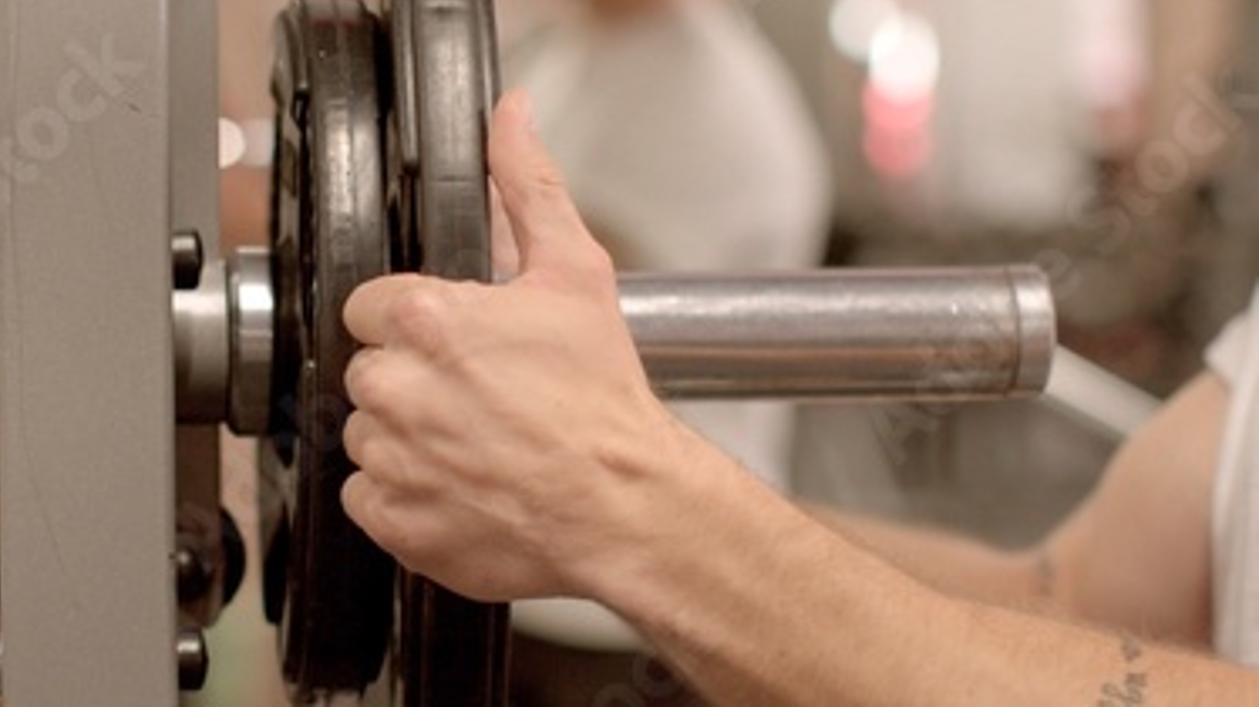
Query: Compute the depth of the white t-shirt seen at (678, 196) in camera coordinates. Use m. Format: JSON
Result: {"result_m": 2.49}
